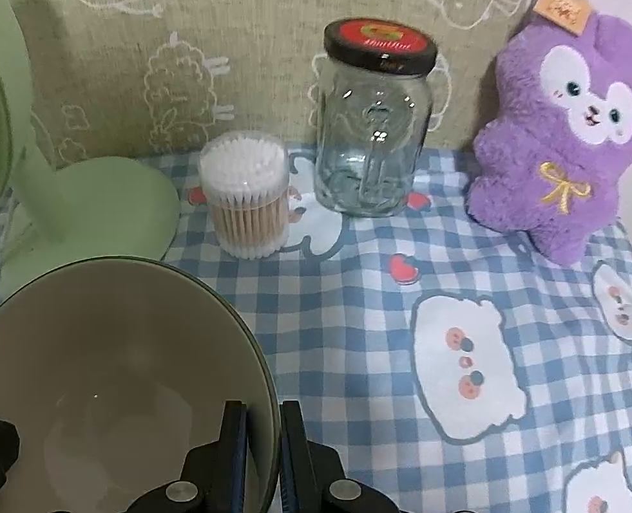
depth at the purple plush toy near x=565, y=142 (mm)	239
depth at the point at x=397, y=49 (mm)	210
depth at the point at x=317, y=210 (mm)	316
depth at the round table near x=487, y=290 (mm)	275
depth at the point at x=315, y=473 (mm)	81
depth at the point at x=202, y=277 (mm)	270
